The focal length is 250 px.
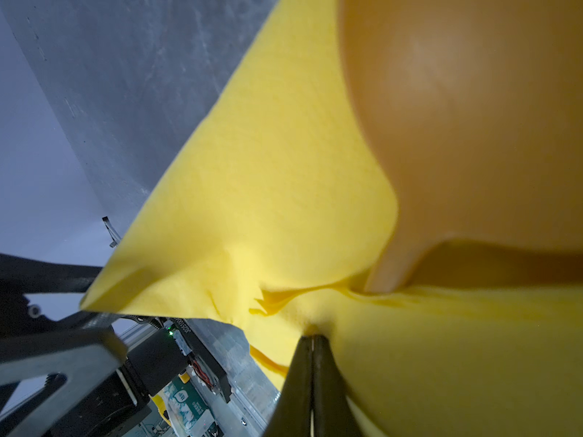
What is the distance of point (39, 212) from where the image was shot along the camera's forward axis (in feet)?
1.487

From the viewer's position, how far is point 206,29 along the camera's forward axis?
0.225 ft

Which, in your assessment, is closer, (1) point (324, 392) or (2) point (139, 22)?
(1) point (324, 392)

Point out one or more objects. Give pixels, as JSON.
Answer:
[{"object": "orange-brown spoon", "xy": [507, 132]}]

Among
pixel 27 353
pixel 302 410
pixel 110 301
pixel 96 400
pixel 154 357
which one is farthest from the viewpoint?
pixel 154 357

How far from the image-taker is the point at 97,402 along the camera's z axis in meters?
0.278

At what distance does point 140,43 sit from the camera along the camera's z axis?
0.100 metres

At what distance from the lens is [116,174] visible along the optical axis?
0.810ft

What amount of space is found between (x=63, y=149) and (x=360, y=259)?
539 mm

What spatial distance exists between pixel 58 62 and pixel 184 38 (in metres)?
0.224

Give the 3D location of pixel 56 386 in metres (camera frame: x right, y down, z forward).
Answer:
(-0.081, 0.055, 0.095)

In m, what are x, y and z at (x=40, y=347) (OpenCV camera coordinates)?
(-0.079, 0.038, 0.087)

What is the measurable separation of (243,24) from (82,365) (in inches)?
4.49

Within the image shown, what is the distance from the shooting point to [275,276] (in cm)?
9.6

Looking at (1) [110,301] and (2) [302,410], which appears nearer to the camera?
(2) [302,410]

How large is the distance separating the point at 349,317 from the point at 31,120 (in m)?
0.531

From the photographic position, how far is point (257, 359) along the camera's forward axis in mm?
147

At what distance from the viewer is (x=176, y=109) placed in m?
0.101
